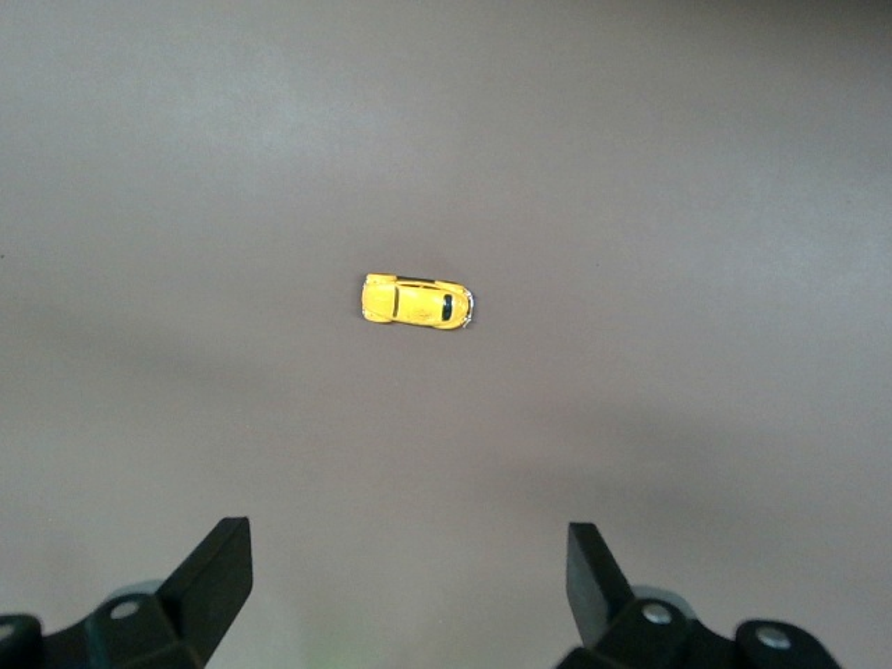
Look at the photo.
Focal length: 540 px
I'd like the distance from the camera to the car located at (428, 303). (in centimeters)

~51.5 cm

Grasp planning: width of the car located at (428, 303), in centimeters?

~4.4 cm

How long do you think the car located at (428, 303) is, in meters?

~0.108 m

